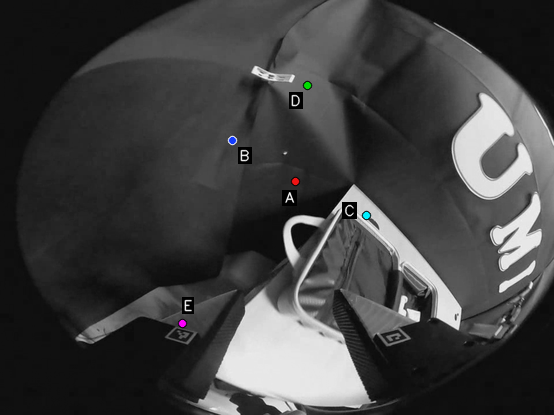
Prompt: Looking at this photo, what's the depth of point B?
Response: 40.8 cm

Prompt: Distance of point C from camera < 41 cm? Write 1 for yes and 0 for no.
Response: 0

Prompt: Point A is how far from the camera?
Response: 63.1 cm

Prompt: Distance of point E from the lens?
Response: 7.6 cm

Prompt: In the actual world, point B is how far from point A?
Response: 28.9 cm

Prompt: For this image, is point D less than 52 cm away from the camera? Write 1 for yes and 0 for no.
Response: 1

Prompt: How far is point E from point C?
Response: 61.0 cm

